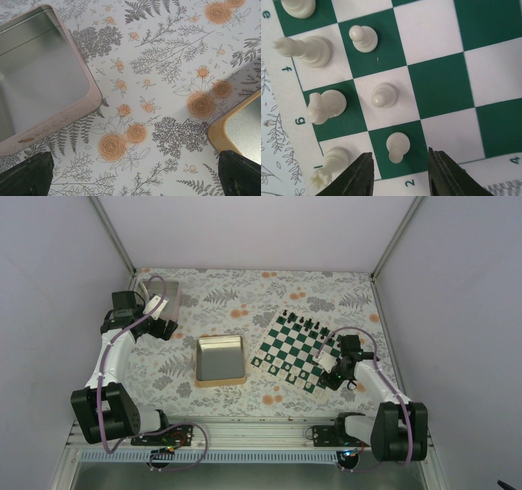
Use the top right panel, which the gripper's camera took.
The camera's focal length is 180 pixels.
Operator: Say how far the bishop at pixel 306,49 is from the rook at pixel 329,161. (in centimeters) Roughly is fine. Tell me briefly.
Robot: Going straight from the bishop at pixel 306,49 to the rook at pixel 329,161 covers 7 cm.
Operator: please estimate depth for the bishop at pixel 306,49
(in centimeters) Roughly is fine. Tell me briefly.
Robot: The distance from the camera to the bishop at pixel 306,49 is 10 cm.
